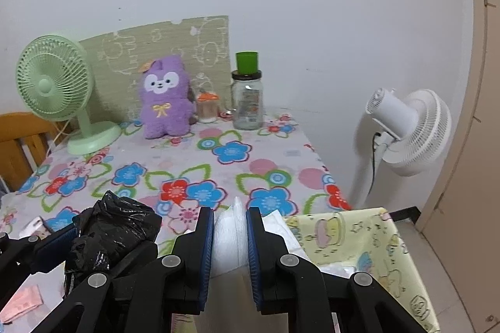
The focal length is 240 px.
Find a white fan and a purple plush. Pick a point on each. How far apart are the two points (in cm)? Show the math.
White fan: at (413, 139), depth ≈ 52.8 cm
Purple plush: at (168, 110), depth ≈ 56.0 cm
Gap in the image plane ≈ 66.6 cm
Depth gap = 56.0 - 52.8 = 3.2 cm
Straight-line distance = sqrt(gap in the image plane^2 + depth gap^2) = sqrt(66.6^2 + 3.2^2) = 66.7 cm
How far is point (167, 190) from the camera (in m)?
0.410
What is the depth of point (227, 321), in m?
0.087
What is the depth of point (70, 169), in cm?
48.8
